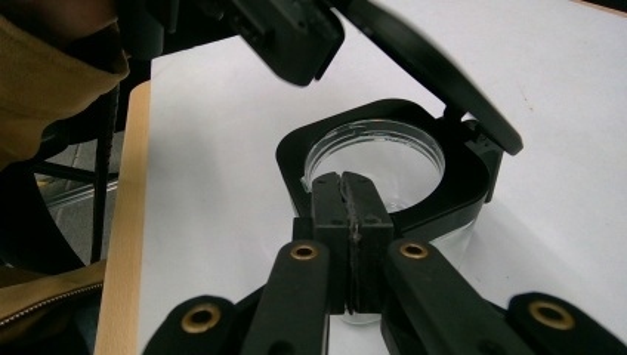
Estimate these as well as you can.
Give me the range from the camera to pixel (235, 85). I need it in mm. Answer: 358mm, roughly.
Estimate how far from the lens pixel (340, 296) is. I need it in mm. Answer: About 79mm.
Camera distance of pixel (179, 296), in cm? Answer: It's 19.5cm away.
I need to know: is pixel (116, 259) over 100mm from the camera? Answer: yes
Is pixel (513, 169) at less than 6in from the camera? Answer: no
